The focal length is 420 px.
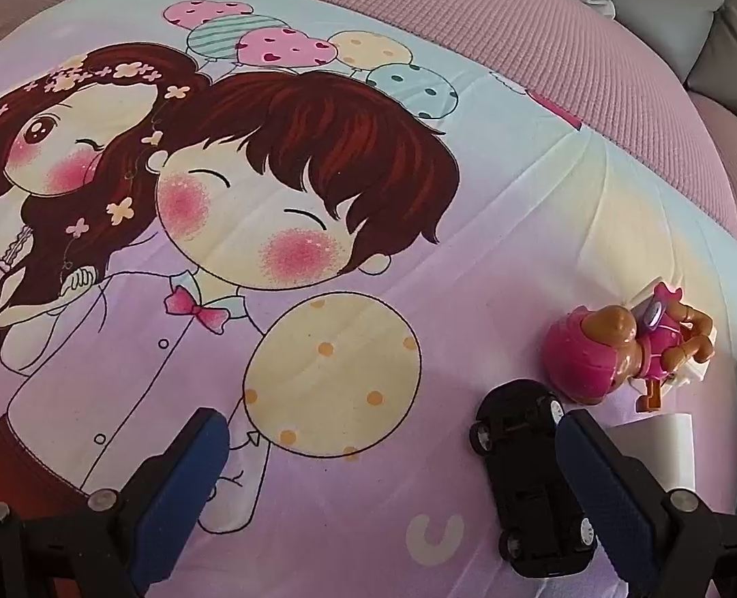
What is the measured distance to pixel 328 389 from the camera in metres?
0.15

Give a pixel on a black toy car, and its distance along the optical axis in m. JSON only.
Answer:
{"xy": [535, 483], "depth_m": 0.124}

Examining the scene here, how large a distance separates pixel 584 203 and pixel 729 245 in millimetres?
187

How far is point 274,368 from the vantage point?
146 millimetres

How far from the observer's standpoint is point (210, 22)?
0.23 metres

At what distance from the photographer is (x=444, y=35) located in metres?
0.31

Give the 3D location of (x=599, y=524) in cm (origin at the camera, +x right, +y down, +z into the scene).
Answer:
(5.4, 5.4, 7.8)

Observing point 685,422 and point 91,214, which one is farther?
point 91,214

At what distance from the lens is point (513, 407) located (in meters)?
0.13

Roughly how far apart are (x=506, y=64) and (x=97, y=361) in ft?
1.19

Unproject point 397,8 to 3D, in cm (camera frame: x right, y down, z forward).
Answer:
(2.4, -26.7, 31.8)

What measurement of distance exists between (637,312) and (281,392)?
0.493 feet

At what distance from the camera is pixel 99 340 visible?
0.436ft

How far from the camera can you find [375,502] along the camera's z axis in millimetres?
130

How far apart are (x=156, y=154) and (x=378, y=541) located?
184 millimetres

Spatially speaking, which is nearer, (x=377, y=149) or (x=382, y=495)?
(x=382, y=495)

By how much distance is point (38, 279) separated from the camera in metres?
0.13

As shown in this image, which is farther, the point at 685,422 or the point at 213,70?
the point at 213,70
